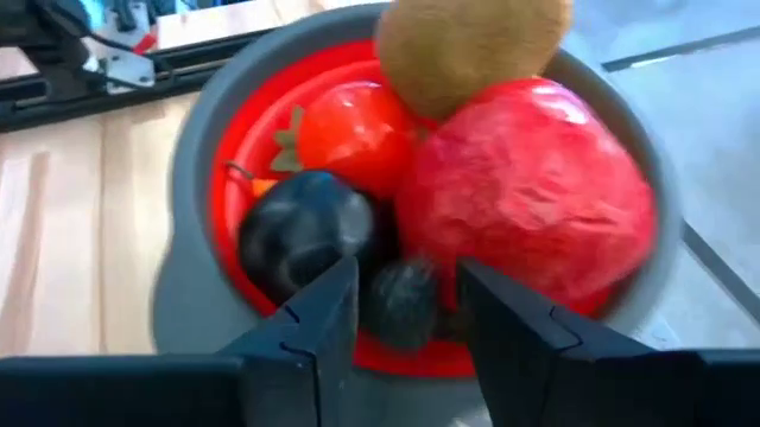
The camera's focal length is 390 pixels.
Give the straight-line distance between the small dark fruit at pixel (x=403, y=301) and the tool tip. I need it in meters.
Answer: Around 0.008 m
